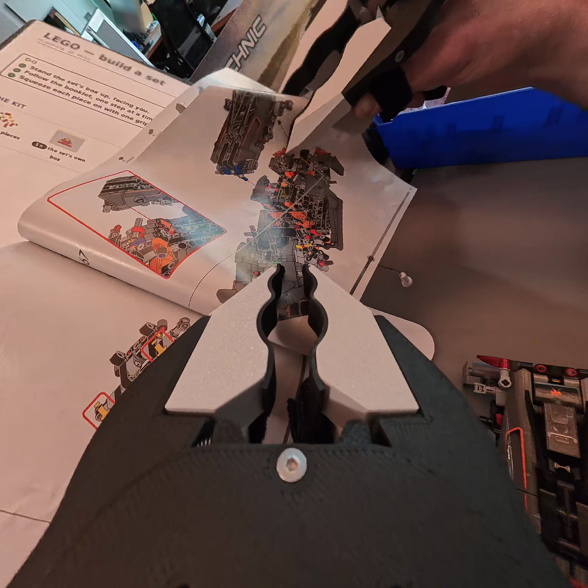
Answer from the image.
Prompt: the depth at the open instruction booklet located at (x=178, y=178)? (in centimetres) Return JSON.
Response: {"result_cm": 18.3}

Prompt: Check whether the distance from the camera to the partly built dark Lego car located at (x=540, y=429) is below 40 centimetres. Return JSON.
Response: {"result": true}

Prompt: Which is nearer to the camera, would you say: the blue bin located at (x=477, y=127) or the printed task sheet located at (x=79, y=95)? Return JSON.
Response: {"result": "printed task sheet"}

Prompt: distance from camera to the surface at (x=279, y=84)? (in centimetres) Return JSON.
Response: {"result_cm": 28.7}

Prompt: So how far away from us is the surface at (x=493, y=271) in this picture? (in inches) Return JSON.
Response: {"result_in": 11.2}

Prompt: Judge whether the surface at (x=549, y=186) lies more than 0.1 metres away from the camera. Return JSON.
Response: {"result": true}

